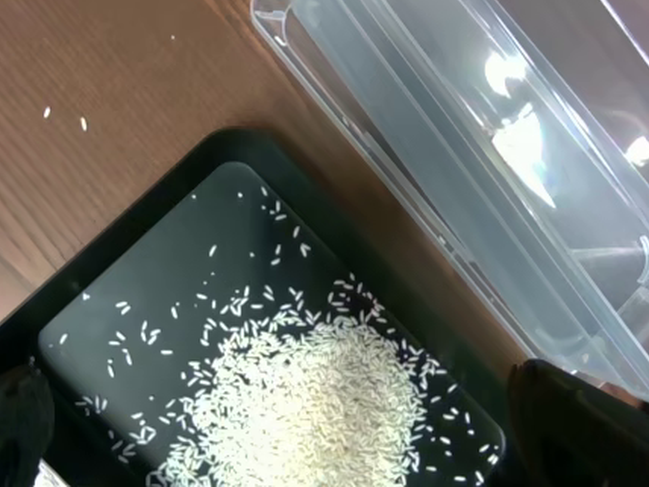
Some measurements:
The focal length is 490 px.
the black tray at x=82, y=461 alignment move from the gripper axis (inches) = left 4.1, down 6.4
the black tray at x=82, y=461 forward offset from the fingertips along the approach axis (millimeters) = 107
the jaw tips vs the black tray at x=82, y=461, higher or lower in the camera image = higher
